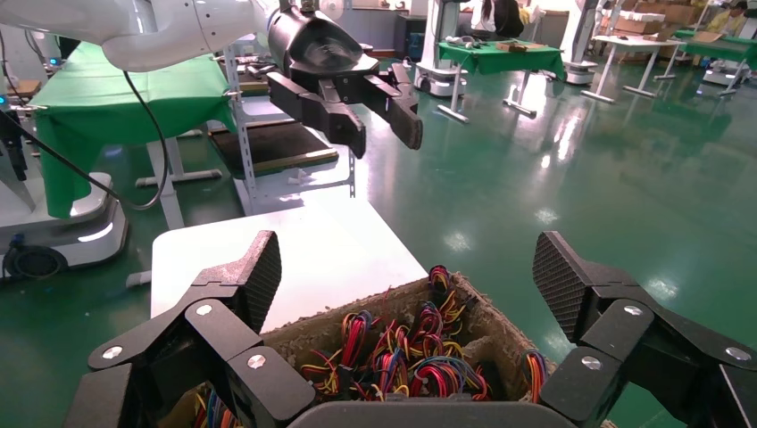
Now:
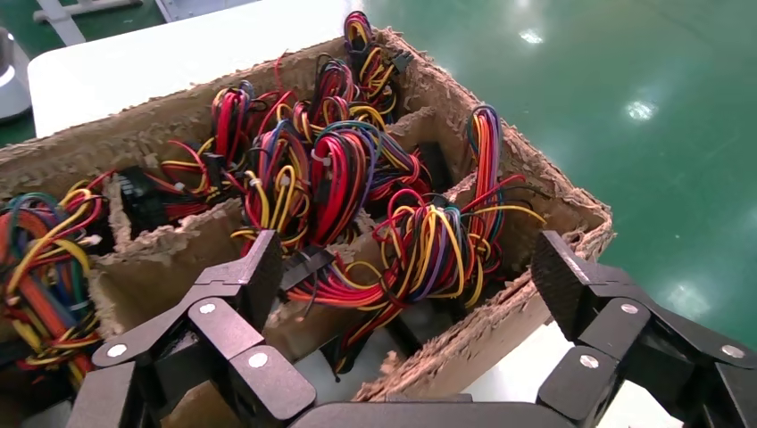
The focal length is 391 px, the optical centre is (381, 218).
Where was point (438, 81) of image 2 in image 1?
[497, 319]
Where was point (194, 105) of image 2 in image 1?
[327, 323]
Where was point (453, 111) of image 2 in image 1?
[507, 343]
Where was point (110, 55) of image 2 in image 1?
[214, 237]
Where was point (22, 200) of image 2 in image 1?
hidden
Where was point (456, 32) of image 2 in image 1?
[482, 219]
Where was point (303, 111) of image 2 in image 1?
[404, 336]
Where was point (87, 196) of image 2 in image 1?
hidden
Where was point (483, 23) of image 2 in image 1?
[505, 213]
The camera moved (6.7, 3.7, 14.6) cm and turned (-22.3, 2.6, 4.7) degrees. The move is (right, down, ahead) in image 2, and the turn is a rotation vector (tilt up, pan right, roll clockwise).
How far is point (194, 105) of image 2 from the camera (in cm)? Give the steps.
Match in image 1: (327, 323)
Lens distortion: small
Corrected for the turn = (327, 323) rotated by (22.3, -2.6, -4.7) degrees = (313, 173)
Disparity in x = 313 - 194 = 119 px
Pixels from centre = 313 - 381 = -68 px
Depth = (focal length * move right - pixels from centre * move ahead) / disparity = (391 * 6.7 - (-68) * 14.6) / 119 = (2619.7 - (-992.8)) / 119 = 3612.5 / 119 = 30.4 cm
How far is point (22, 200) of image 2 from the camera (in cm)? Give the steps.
Match in image 1: hidden, so can't triangulate
Estimated depth ≈ 23.7 cm
